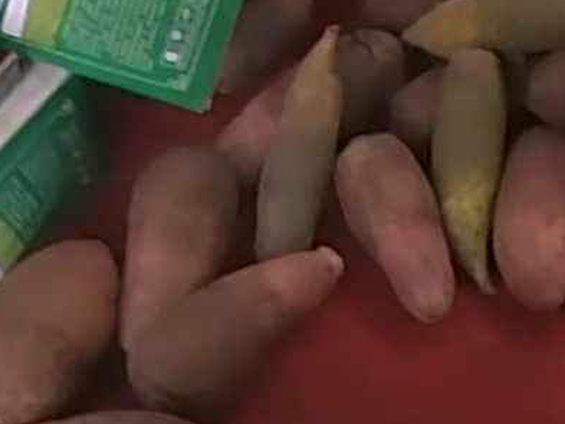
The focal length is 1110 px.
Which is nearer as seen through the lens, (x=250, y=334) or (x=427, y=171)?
(x=250, y=334)

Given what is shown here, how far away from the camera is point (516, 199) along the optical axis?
2.827 feet

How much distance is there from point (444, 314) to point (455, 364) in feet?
0.13

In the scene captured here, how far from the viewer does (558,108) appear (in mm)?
880

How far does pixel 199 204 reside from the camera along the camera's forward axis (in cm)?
85.4

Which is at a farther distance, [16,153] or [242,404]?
[16,153]

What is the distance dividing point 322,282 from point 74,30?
26.5 centimetres

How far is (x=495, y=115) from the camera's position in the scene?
0.87 meters

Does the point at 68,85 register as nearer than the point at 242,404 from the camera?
No

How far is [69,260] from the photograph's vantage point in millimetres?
820

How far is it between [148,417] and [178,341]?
0.203 feet

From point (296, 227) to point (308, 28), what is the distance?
28.3 cm

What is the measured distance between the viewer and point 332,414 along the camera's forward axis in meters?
0.78

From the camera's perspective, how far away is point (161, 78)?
0.86 metres

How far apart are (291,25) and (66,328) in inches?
16.02

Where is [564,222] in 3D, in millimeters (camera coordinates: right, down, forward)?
(218, 8, 850)

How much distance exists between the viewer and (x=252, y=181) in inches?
36.52

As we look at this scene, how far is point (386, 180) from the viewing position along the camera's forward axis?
859 mm

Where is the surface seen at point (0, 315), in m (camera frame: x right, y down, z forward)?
(-0.196, 0.072, 0.781)

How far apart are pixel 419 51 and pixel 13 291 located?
1.314 ft

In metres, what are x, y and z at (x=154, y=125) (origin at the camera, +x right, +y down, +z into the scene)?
(-0.108, -0.073, 0.936)
